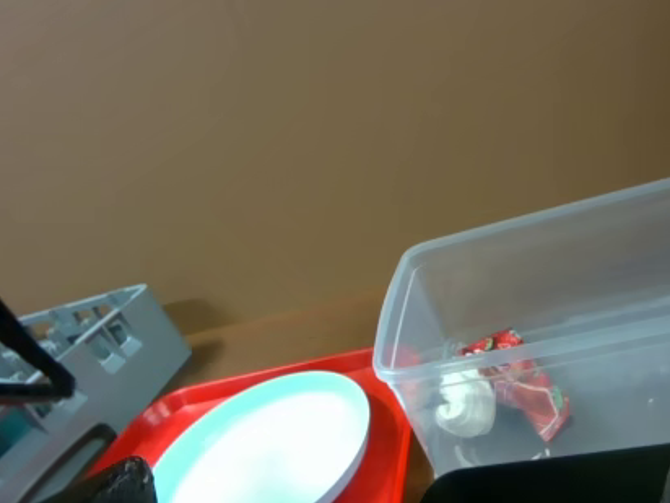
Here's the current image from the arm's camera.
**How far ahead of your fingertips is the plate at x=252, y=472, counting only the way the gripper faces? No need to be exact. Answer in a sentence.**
The plate is 24 centimeters ahead.

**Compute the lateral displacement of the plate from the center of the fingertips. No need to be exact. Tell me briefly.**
Roughly 12 centimeters to the left for the plate.

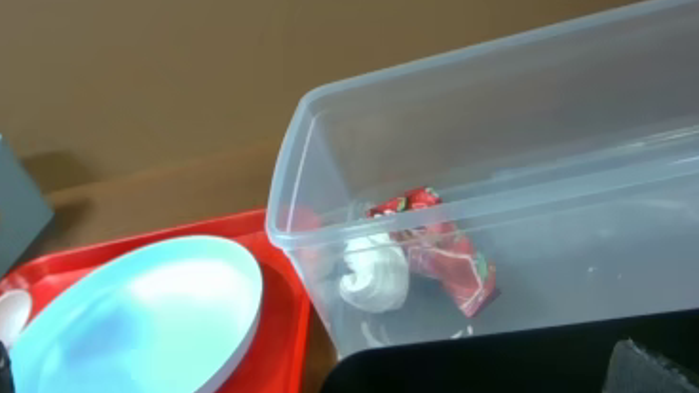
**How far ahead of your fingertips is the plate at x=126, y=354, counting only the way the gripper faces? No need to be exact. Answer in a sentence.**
The plate is 24 centimeters ahead.

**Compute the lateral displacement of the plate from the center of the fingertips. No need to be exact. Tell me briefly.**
Roughly 12 centimeters to the left for the plate.

